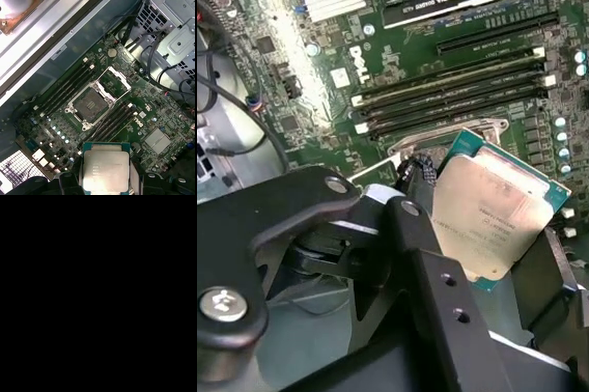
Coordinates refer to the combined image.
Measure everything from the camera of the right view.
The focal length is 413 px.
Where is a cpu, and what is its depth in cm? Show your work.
Location: (488, 222)
Opposite edges: (436, 182), (533, 240)
Span in the image = √((533 - 436)² + (240 - 182)²) = 113 px
Actual span ≈ 4.3 cm
Depth = focal length × actual span / span in the image = 413 × 4.3 / 113 = 15.7 cm
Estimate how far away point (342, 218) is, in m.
0.106
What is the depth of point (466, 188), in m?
0.145
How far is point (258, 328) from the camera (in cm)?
6.4
